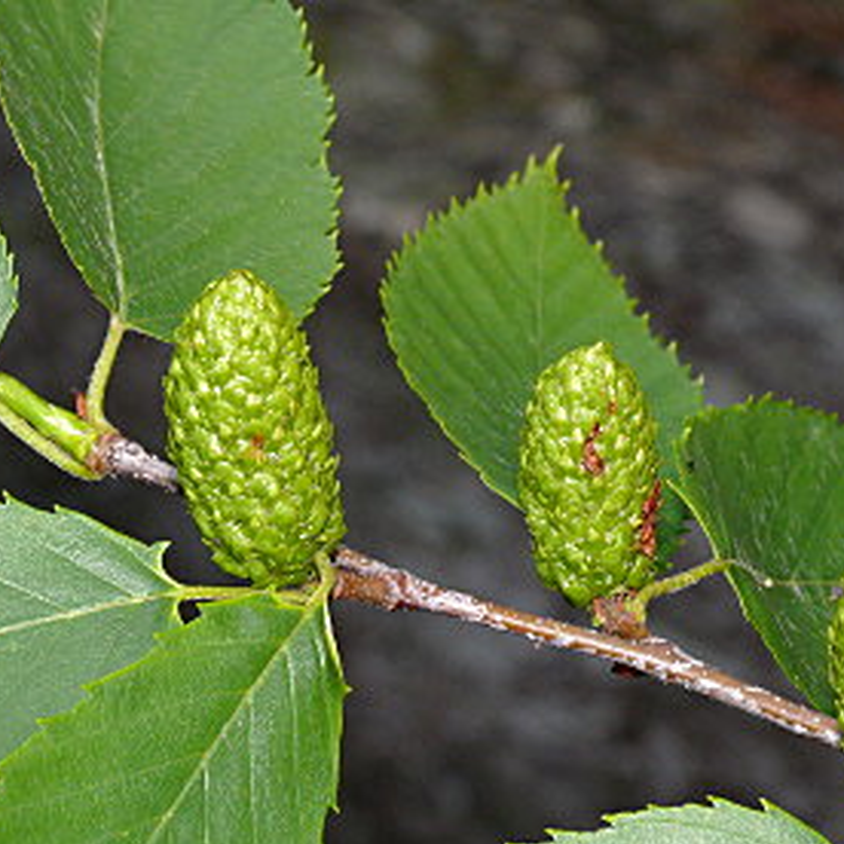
grip width for the green serrated leaf at pixel (518, 319) ... 23 millimetres.
object length the green birch fruit at pixel (252, 435) ... 26 millimetres.
the green birch fruit at pixel (252, 435) aperture needed ... 14 millimetres.
depth order the green serrated leaf at pixel (518, 319) vs the green birch fruit at pixel (252, 435) - farther ... The green serrated leaf.
